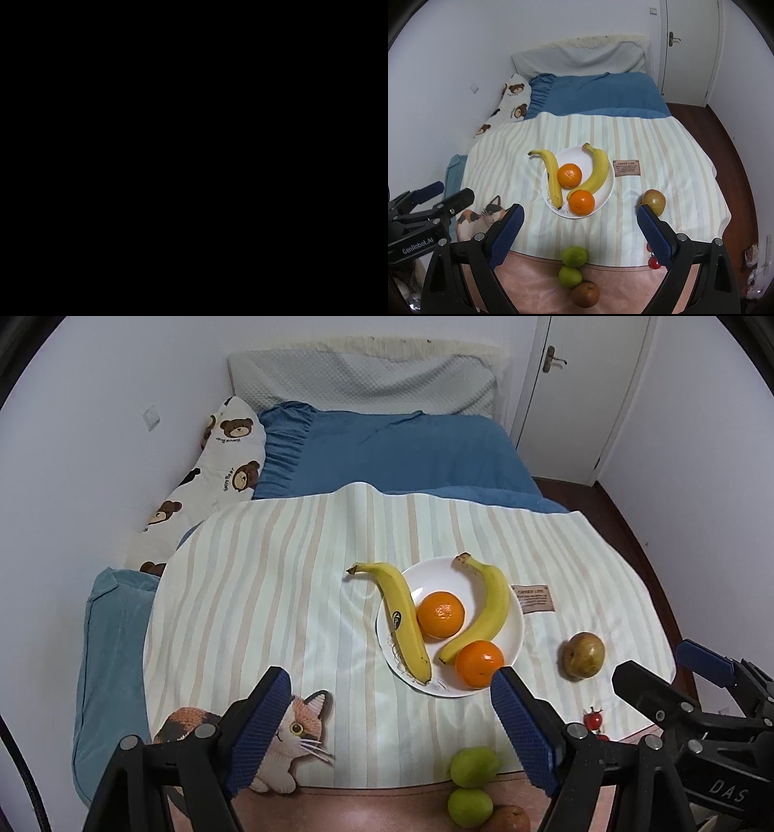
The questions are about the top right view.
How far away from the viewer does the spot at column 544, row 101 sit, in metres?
1.245 metres
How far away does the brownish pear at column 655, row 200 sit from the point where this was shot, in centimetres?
29.5 centimetres
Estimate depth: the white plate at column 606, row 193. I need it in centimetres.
37.7 centimetres
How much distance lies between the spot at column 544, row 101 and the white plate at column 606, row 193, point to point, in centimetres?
114.3 centimetres
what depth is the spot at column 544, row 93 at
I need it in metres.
1.331 metres
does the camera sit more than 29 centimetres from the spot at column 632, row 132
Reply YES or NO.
YES
